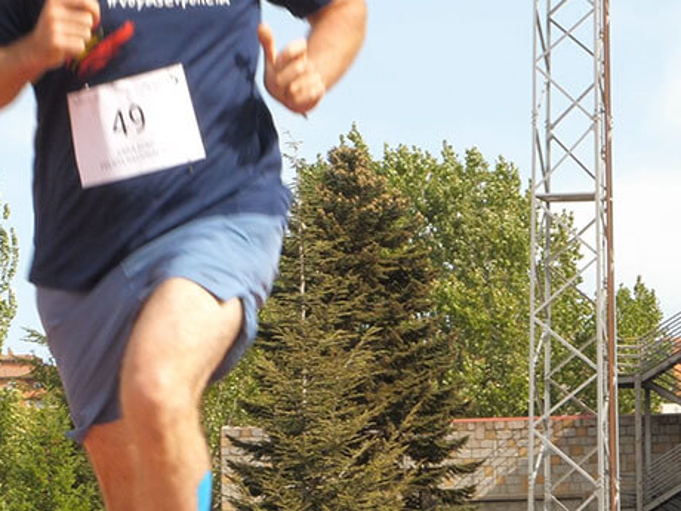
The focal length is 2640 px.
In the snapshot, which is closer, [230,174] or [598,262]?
[230,174]

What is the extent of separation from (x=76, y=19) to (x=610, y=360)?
36.7 m

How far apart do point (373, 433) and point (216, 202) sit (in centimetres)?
4426

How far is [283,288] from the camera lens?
48.8 metres

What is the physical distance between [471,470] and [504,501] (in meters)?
7.16

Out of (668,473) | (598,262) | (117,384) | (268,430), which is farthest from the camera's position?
(668,473)

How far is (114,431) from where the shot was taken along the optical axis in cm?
414

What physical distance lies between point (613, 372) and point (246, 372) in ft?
67.9

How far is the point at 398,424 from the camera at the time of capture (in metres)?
49.3

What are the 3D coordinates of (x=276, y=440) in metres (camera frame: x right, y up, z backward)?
(-1.15, -3.32, -47.42)

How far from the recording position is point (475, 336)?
79.2 meters

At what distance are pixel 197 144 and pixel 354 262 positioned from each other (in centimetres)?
4539

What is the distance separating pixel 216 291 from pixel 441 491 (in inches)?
1803

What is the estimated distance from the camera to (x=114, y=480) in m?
4.20

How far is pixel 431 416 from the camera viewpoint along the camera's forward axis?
164ft

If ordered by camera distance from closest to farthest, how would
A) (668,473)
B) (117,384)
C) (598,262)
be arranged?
1. (117,384)
2. (598,262)
3. (668,473)

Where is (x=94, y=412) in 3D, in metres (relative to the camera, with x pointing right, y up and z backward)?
(-0.39, -0.25, -4.20)

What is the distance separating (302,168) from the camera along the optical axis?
62.2 meters

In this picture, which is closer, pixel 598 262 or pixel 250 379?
pixel 598 262

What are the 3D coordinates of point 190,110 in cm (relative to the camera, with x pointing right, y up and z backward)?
(-24, 24, -430)

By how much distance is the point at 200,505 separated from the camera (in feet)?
13.7

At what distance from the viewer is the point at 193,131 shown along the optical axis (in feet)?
14.1
